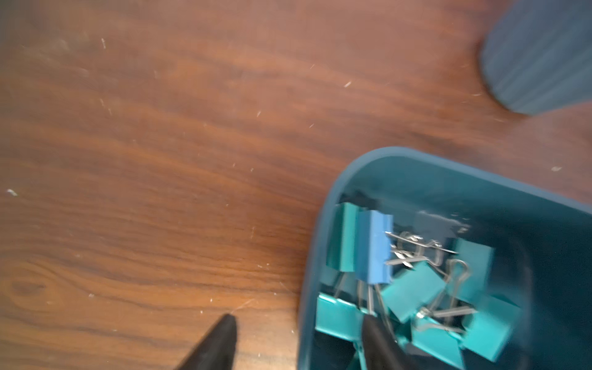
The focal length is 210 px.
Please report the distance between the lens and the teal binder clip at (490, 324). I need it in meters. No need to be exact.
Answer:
0.17 m
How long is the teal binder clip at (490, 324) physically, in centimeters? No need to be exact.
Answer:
5 cm
